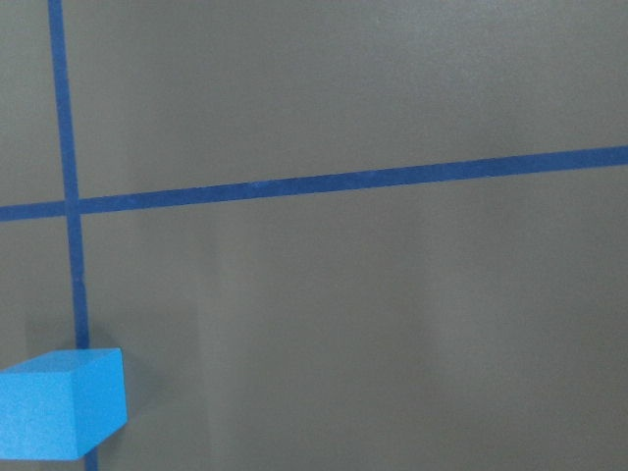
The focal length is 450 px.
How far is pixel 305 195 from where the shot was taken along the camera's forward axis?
0.271 meters

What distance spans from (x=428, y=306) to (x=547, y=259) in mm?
70

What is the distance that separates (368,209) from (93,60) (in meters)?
0.201

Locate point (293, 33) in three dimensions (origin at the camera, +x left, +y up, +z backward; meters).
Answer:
(0.012, 0.119, -0.270)

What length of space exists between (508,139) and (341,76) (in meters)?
0.101

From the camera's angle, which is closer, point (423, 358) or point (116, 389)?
point (423, 358)

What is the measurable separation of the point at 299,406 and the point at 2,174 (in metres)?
0.250

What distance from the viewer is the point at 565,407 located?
0.249 m

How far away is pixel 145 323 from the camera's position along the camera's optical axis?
289 mm

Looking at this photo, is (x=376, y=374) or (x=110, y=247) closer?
(x=376, y=374)

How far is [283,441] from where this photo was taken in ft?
0.903

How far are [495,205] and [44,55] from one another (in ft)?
0.983

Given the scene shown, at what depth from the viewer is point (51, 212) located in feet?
0.978

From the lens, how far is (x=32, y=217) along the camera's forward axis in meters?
0.300

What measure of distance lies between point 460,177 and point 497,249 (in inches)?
1.80

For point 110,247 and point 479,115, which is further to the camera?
point 110,247

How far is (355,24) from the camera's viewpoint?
264mm

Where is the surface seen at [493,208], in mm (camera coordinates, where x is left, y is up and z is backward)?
(-100, 14, -254)

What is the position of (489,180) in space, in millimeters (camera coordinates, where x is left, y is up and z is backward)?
(-98, 30, -254)

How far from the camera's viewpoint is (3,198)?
30.4cm

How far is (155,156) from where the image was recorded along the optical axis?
28.6 cm
